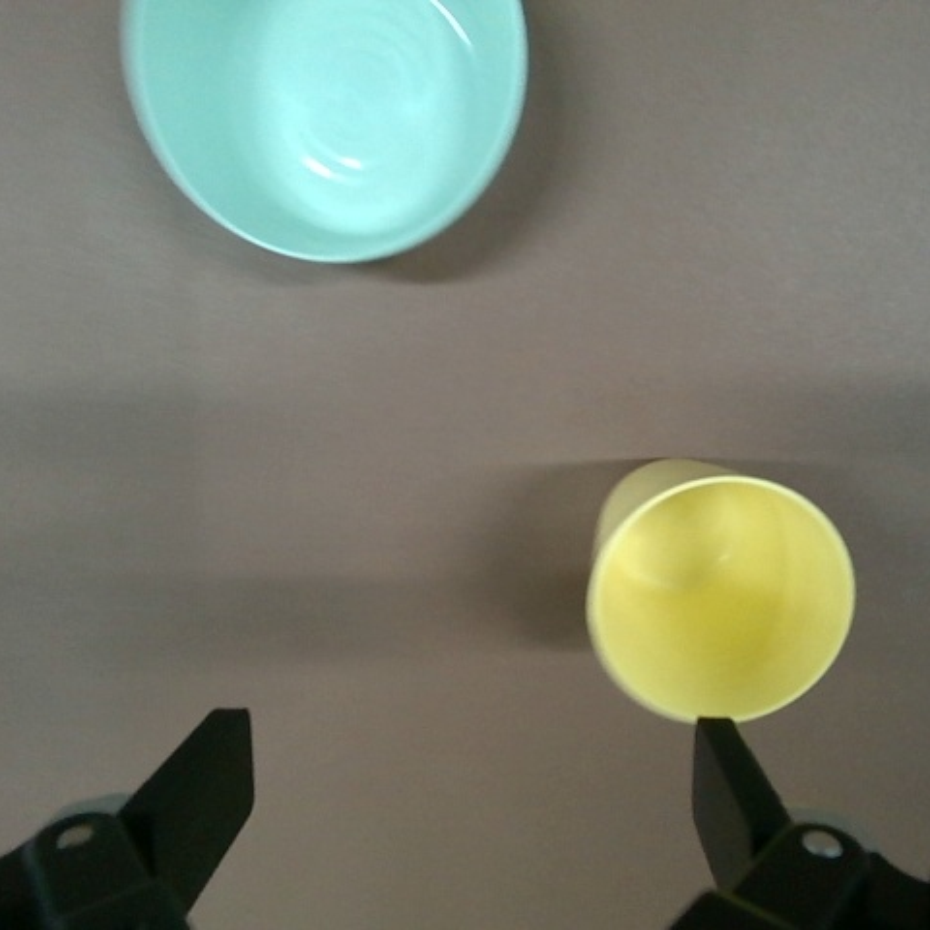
Query: The gripper should point straight at the bowl at [328, 117]. How far must it move in each in-plane direction?
Result: Left: 5.9 centimetres; up: 17.9 centimetres
Query: How far in front of the end effector tip, along its axis, is the cup at [723, 595]?
Result: 11.9 centimetres
Query: What is the depth gap between the gripper fingertips and the bowl at [328, 117], along the approach direction only?
Result: 11.8 centimetres
